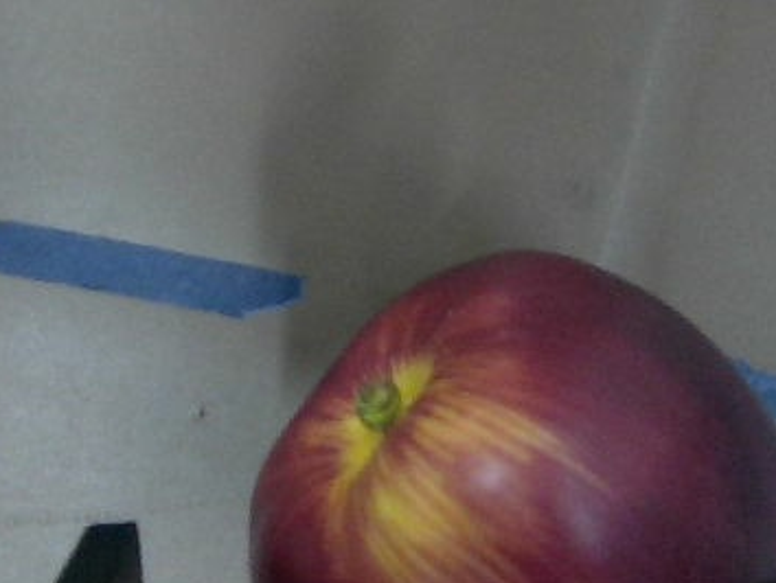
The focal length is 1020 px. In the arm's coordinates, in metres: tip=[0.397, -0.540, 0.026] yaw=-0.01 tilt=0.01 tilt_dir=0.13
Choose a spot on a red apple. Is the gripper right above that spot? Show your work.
Red apple: at (531, 496)
Where the gripper would land: (443, 540)
Offset right in the image: about 0.008 m
Offset up in the image: about 0.024 m
Image right, in the arm's axes = (cos(yaw), sin(yaw)) = (cos(-0.01), sin(-0.01)) = (1.000, -0.010)
Image up, in the arm's axes = (-sin(yaw), cos(yaw)) = (0.010, 1.000)
Move = offset right * image right + offset up * image up = 0.008 * (1.000, -0.010) + 0.024 * (0.010, 1.000) = (0.008, 0.024) m
New position = tip + move = (0.397, -0.540) + (0.008, 0.024) = (0.405, -0.516) m
Distance to move = sqrt(0.008^2 + 0.024^2) = 0.025 m
Lined up (within 0.02 m)? 0.025 >= 0.02, so no
